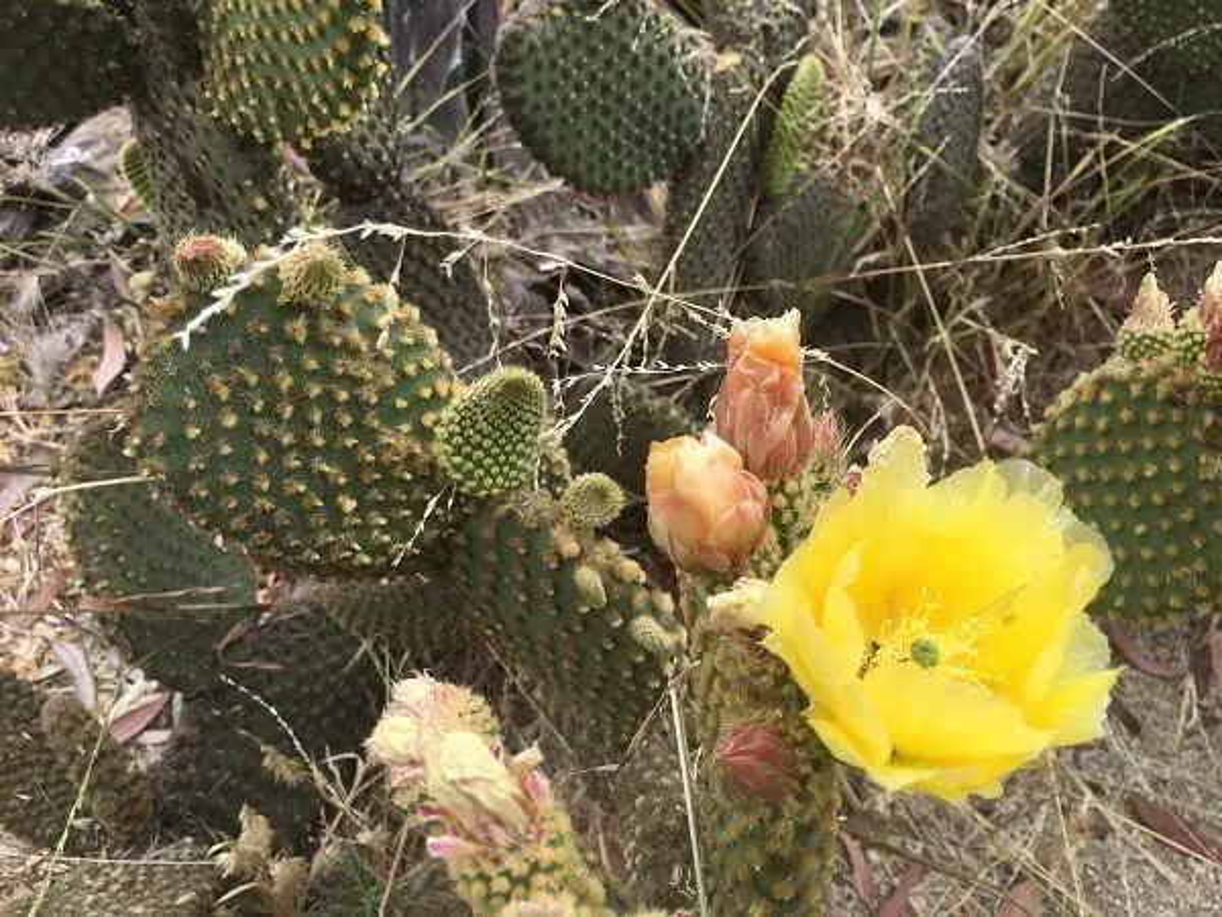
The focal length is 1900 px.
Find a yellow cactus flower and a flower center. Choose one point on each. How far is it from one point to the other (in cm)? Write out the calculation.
Yellow cactus flower: pixel (946, 624), depth: about 43.0 cm
Flower center: pixel (927, 642), depth: about 41.7 cm
Gap across the image: about 0.7 cm
Depth gap = 43.0 - 41.7 = 1.3 cm
Distance = sqrt(gap across the image^2 + depth gap^2) = sqrt(0.7^2 + 1.3^2) = 1.5 cm
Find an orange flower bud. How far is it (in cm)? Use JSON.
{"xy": [766, 398], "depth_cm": 43.9}
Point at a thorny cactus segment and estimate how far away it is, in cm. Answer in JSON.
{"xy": [300, 416], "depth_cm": 55.6}
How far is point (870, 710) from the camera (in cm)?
38.3
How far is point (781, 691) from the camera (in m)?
0.448
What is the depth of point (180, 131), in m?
0.637
